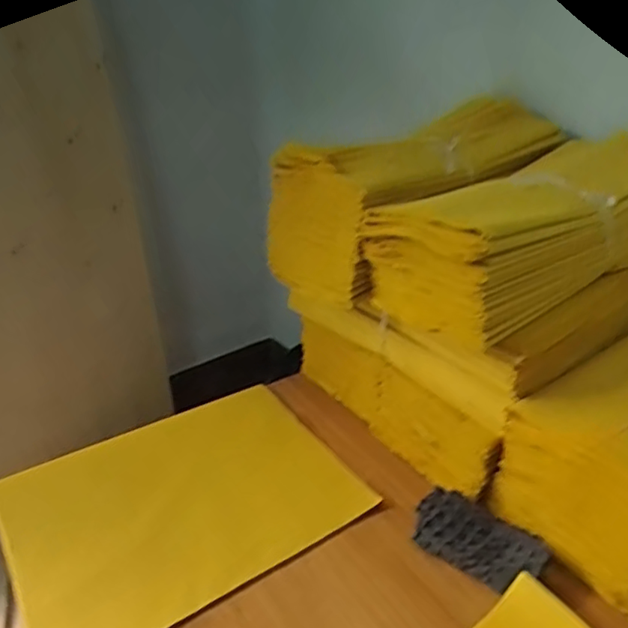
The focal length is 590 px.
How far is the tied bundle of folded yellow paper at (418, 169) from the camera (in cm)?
67.2
